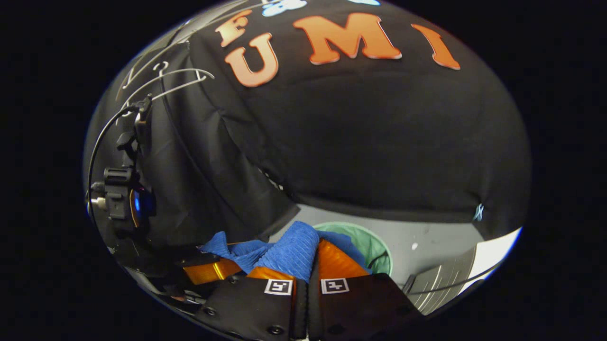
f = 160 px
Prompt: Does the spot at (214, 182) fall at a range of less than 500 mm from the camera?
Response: no

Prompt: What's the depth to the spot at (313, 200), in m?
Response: 1.051 m

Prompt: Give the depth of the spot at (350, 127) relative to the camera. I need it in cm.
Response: 59.5 cm

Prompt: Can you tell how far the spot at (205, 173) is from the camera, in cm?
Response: 77.5 cm

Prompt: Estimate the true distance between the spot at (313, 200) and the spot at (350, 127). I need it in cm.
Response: 64.5 cm

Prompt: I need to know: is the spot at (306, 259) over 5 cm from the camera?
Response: yes

